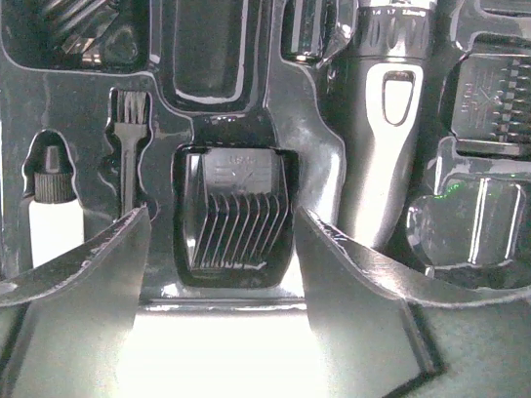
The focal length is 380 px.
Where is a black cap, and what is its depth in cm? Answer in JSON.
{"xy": [53, 174], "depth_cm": 15.0}
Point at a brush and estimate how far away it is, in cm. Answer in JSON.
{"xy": [129, 127], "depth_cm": 15.0}
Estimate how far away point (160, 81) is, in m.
0.154
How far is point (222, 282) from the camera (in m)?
0.164
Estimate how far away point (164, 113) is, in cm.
15.1
